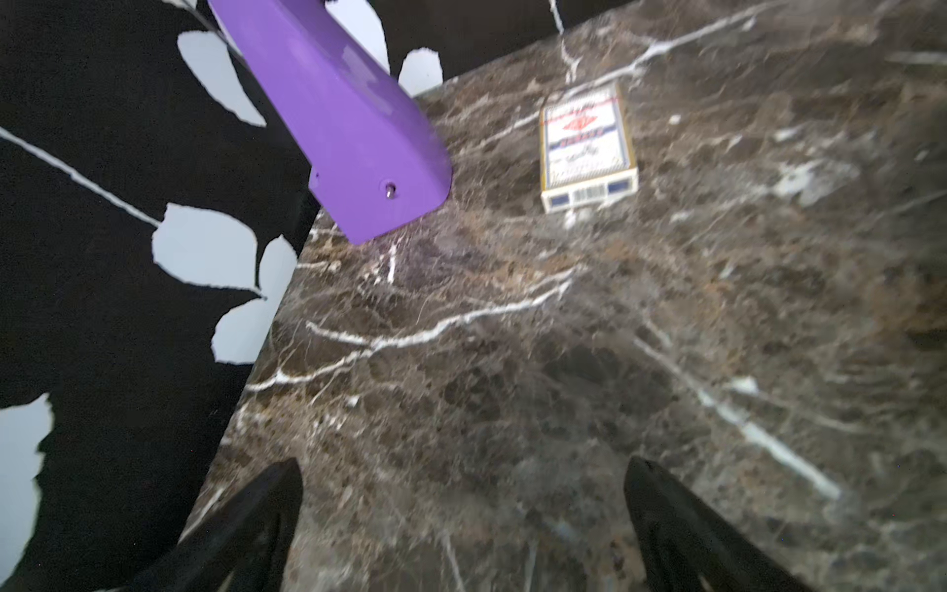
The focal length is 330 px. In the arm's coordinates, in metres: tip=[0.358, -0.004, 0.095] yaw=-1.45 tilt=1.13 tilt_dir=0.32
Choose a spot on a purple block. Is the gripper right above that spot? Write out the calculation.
Purple block: pixel (348, 129)
Going straight down, the gripper lands at: (536, 501)
Error right in the picture ≈ -0.079 m
Error up in the picture ≈ 0.199 m
Picture right, in the arm's axes = (cos(yaw), sin(yaw)) = (cos(-1.45), sin(-1.45)) = (0.121, -0.993)
Picture up, in the arm's axes = (-sin(yaw), cos(yaw)) = (0.993, 0.121)
Move = error right * picture right + error up * picture up = -0.079 * (0.121, -0.993) + 0.199 * (0.993, 0.121) = (0.188, 0.103) m
Goal = tip + move = (0.358, -0.004) + (0.188, 0.103) = (0.546, 0.099) m
Distance to move = sqrt(0.188^2 + 0.103^2) = 0.214 m
Lined up (within 0.02 m)? 0.214 >= 0.02, so no
